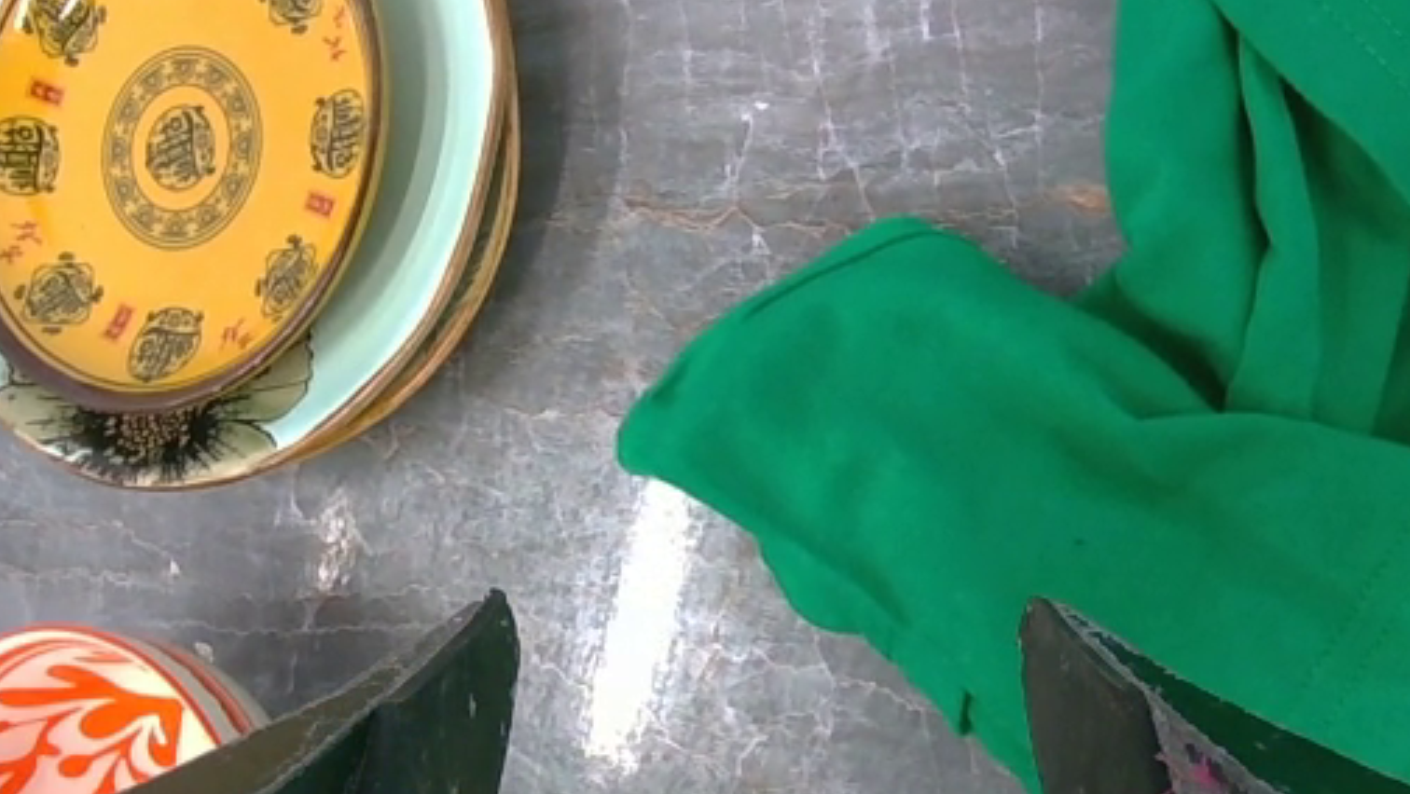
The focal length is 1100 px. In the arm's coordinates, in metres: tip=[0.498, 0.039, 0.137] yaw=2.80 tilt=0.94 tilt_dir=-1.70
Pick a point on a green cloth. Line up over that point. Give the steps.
Green cloth: at (1341, 448)
Spot straight below the gripper: (874, 595)
Error right in the picture ≈ 0.090 m
Error up in the picture ≈ 0.029 m
Picture right, in the arm's axes = (cos(yaw), sin(yaw)) = (cos(2.80), sin(2.80)) = (-0.942, 0.335)
Picture up, in the arm's axes = (-sin(yaw), cos(yaw)) = (-0.335, -0.942)
Move = error right × picture right + error up × picture up = 0.090 × (-0.942, 0.335) + 0.029 × (-0.335, -0.942) = (-0.094, 0.003) m
Goal = tip + move = (0.498, 0.039) + (-0.094, 0.003) = (0.404, 0.042) m
Distance to move = √((-0.094)² + 0.003²) = 0.094 m
Lined up before the move (within 0.02 m)? 0.094 ≥ 0.02, so no
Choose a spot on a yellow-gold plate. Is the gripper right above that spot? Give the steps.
Yellow-gold plate: at (155, 169)
Spot straight below the gripper: (874, 595)
Error right in the picture ≈ -0.204 m
Error up in the picture ≈ 0.113 m
Picture right, in the arm's axes = (cos(yaw), sin(yaw)) = (cos(2.80), sin(2.80)) = (-0.942, 0.335)
Picture up, in the arm's axes = (-sin(yaw), cos(yaw)) = (-0.335, -0.942)
Move = error right × picture right + error up × picture up = -0.204 × (-0.942, 0.335) + 0.113 × (-0.335, -0.942) = (0.154, -0.175) m
Goal = tip + move = (0.498, 0.039) + (0.154, -0.175) = (0.652, -0.136) m
Distance to move = √(0.154² + (-0.175)²) = 0.233 m
Lined up (within 0.02 m)? 0.233 ≥ 0.02, so no
